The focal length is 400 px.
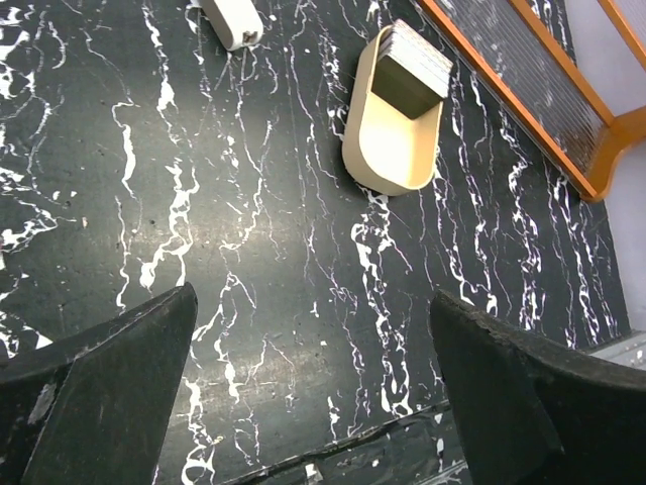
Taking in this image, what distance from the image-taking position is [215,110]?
1.234 feet

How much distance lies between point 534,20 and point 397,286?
0.507 meters

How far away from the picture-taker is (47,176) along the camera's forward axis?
12.01 inches

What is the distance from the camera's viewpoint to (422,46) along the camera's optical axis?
437mm

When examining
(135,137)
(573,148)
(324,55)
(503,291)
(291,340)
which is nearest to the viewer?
(135,137)

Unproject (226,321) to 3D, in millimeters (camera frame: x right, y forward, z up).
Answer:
(-80, 354, -68)

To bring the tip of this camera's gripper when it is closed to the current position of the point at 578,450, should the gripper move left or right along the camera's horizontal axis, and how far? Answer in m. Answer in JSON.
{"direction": "right", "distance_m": 0.045}

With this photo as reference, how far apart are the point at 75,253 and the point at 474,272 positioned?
0.444 m

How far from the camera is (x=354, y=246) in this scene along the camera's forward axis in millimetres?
429

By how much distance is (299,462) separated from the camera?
36.9 centimetres

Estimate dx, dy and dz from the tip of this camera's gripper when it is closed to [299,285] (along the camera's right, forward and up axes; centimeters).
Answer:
(-1.4, 24.3, -2.1)

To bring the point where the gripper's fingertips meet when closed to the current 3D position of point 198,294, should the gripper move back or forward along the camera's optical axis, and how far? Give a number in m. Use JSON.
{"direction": "forward", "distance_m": 0.197}

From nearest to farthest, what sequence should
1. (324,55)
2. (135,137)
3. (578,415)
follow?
1. (578,415)
2. (135,137)
3. (324,55)

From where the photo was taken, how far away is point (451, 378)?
0.410 feet

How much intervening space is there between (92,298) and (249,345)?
0.446 ft

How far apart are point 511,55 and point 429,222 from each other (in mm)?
340

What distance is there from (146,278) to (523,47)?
657 millimetres

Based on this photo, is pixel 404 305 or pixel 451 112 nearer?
pixel 404 305

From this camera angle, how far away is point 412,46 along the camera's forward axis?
0.429 meters

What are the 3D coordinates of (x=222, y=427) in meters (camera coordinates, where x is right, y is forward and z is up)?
(-0.080, 0.340, -0.158)

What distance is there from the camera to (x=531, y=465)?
0.260 feet

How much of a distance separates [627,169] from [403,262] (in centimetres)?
53.0

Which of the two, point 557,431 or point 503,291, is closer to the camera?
point 557,431

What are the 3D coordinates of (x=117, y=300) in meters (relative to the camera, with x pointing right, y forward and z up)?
(-0.159, 0.316, -0.044)

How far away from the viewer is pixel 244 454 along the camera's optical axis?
0.346 m

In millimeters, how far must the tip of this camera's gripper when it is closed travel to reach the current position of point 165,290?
224

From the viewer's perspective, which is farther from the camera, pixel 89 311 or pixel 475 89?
pixel 475 89
